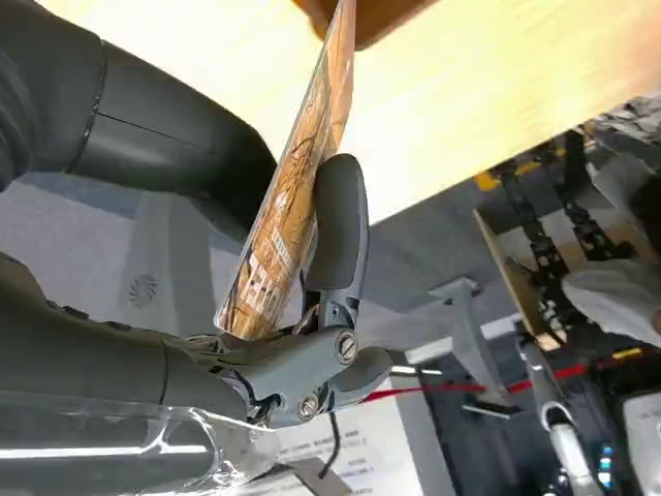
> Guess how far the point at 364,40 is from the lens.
around 13.7 in
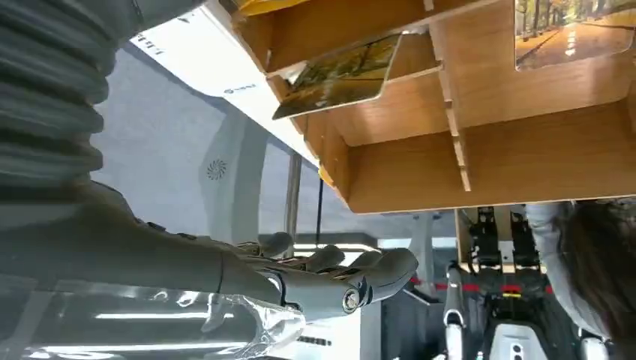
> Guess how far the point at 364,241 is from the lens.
around 230.3 in
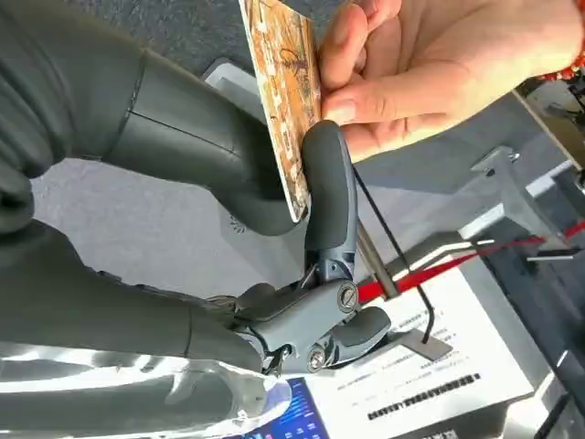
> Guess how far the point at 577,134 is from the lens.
around 78.6 in
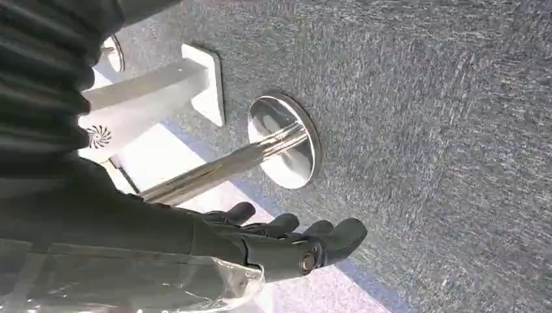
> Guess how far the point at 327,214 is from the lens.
around 38.4 in
